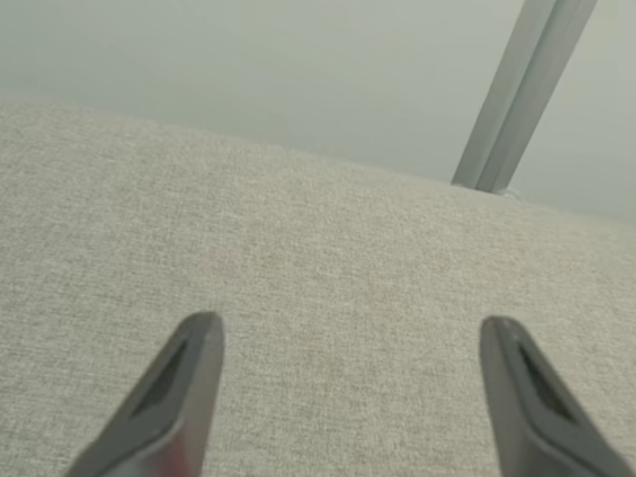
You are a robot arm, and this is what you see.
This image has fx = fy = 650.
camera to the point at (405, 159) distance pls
About 74.4 centimeters.

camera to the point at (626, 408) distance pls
About 26.4 centimeters.

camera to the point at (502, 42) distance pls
About 68.4 centimeters.

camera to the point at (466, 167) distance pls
About 75.8 centimeters.

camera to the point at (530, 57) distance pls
About 69.3 centimeters.

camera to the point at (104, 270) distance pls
About 25.9 centimeters.

